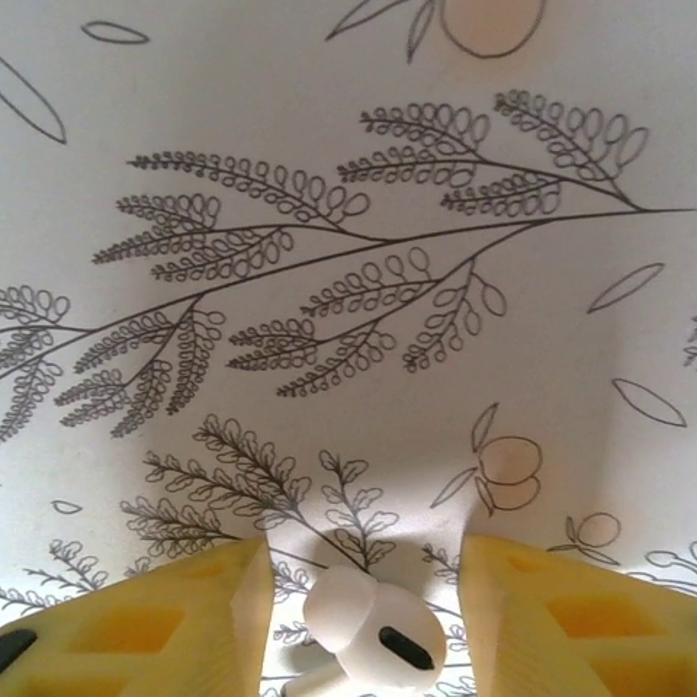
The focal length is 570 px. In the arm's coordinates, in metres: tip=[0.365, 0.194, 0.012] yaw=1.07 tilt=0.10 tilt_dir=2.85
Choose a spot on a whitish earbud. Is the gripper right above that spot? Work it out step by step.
Whitish earbud: pixel (371, 629)
Spot straight below the gripper: (367, 564)
Gap right in the picture ~ 0.001 m
Gap up in the picture ~ -0.002 m
Picture right, in the arm's axes = (cos(yaw), sin(yaw)) = (cos(1.07), sin(1.07)) = (0.480, 0.877)
Picture up, in the arm's axes = (-sin(yaw), cos(yaw)) = (-0.877, 0.480)
Move = gap right * picture right + gap up * picture up = 0.001 * (0.480, 0.877) + (-0.002) * (-0.877, 0.480) = (0.002, 0.000) m
Goal = tip + move = (0.365, 0.194) + (0.002, 0.000) = (0.367, 0.194) m
Distance to move = sqrt(0.002**2 + 0.000**2) = 0.002 m
Lined up (within 0.02 m)? 0.002 < 0.02, so yes
